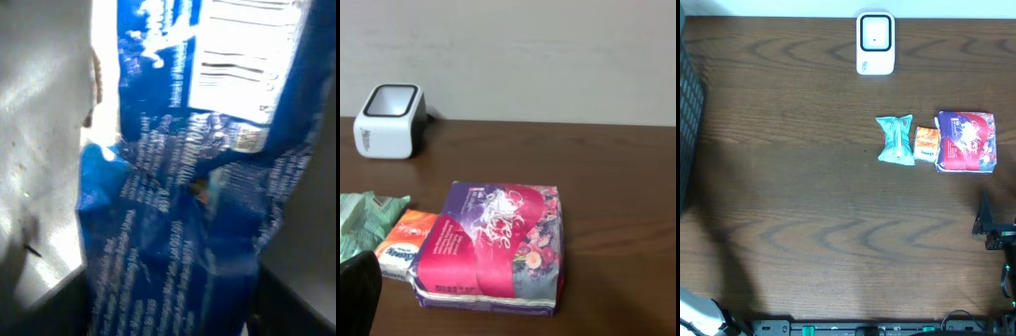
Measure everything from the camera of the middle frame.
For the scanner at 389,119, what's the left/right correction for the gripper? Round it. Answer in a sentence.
It comes to 21 centimetres to the left.
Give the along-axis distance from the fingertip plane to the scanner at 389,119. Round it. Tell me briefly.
Looks like 36 centimetres.
